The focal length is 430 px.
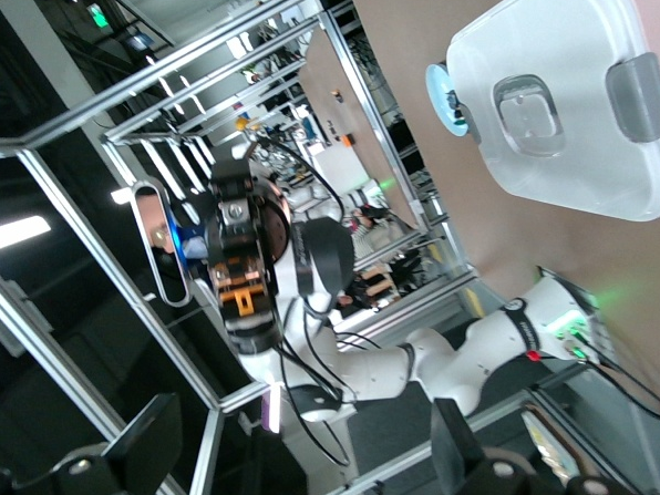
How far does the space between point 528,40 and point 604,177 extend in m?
0.151

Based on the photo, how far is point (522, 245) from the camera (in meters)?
1.088

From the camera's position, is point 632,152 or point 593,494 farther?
point 632,152

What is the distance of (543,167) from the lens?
49.2cm

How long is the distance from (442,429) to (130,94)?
5.127 feet

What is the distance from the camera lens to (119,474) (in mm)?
112

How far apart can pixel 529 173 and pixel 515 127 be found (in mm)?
62

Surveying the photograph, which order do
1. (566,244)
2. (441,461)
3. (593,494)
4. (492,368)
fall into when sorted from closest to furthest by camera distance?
(593,494), (441,461), (566,244), (492,368)

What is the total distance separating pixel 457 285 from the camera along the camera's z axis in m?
1.814

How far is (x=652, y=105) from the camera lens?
12.60 inches

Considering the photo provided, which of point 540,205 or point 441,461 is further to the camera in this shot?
point 540,205

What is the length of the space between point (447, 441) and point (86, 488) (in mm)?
95

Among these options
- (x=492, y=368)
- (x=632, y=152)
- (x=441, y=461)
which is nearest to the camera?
(x=441, y=461)

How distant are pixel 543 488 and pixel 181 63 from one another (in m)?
1.586

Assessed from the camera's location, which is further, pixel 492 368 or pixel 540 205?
pixel 492 368

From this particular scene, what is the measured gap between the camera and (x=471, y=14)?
772 millimetres

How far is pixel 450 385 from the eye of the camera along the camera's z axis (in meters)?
0.902

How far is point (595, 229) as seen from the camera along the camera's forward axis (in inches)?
29.14

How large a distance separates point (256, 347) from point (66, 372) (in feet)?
3.036

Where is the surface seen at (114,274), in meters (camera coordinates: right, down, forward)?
(-0.793, 0.098, 1.586)

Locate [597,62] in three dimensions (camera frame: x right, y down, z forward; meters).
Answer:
(0.216, -0.150, 0.340)

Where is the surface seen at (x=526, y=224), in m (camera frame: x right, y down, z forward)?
(0.466, -0.055, 1.004)

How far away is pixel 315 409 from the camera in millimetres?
667
